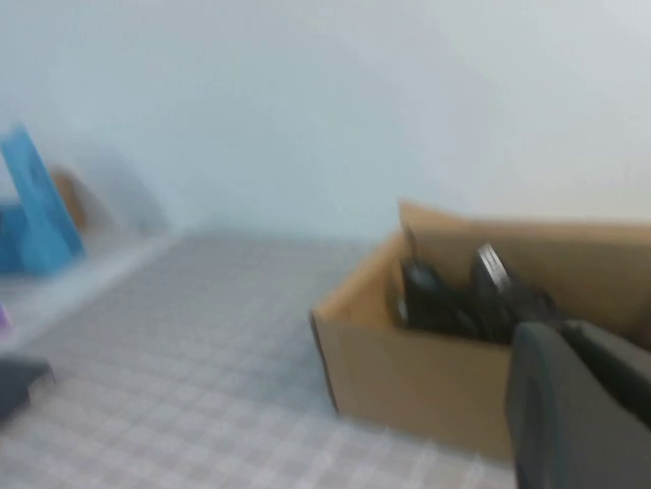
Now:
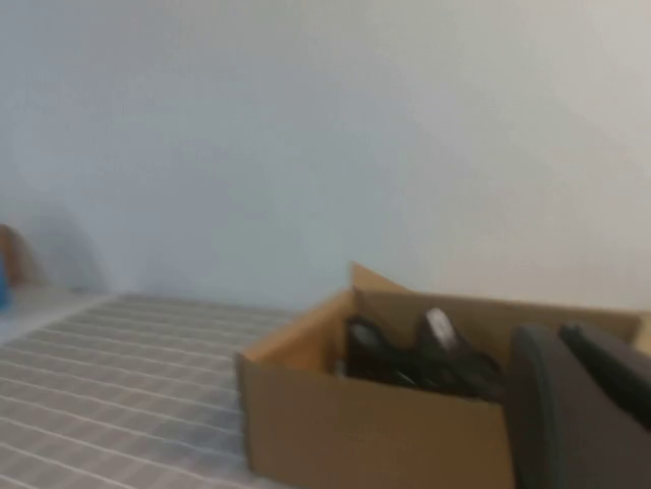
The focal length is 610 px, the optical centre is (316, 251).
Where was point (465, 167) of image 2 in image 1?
[507, 96]
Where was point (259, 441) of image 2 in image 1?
[341, 382]
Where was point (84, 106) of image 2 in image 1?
[123, 58]
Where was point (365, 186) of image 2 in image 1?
[408, 121]
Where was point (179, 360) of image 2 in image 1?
[252, 301]
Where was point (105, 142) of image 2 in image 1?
[148, 92]
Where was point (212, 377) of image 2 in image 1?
[284, 317]
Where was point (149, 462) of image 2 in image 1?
[247, 402]
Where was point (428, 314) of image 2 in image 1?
[480, 252]
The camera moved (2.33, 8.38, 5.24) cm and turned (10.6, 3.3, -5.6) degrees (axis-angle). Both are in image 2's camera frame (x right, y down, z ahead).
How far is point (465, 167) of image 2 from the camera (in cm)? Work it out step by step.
Match in image 1: (507, 96)
Lens distortion: small
Corrected for the turn = (507, 96) rotated by (-10.6, -3.3, 5.6) degrees = (473, 230)
Disparity in y = 230 - 167 = 63 px
Pixels from centre = 230 - 251 = -21 px
Depth = (focal length * move down - pixels from centre * move ahead) / disparity = (610 * 8.38 - (-21) * 5.24) / 63 = (5111.8 - (-110.04)) / 63 = 5221.84 / 63 = 82.9 cm
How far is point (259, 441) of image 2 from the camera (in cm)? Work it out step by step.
Match in image 1: (341, 382)
Lens distortion: small
Corrected for the turn = (341, 382) rotated by (-10.6, -3.3, 5.6) degrees = (287, 506)
Disparity in y = 506 - 441 = 65 px
Pixels from centre = 506 - 251 = 255 px
Depth = (focal length * move down - pixels from centre * move ahead) / disparity = (610 * 8.38 - 255 * 5.24) / 65 = (5111.8 - 1336.2) / 65 = 3775.6 / 65 = 58.1 cm
